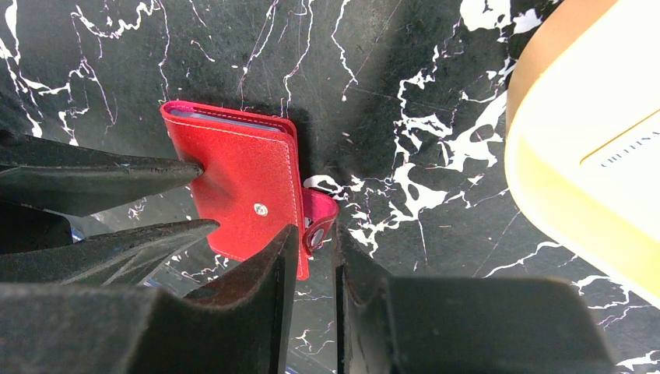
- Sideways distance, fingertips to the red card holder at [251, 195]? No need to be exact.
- left 4 centimeters
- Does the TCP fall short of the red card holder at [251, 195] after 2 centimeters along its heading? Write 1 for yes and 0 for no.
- 1
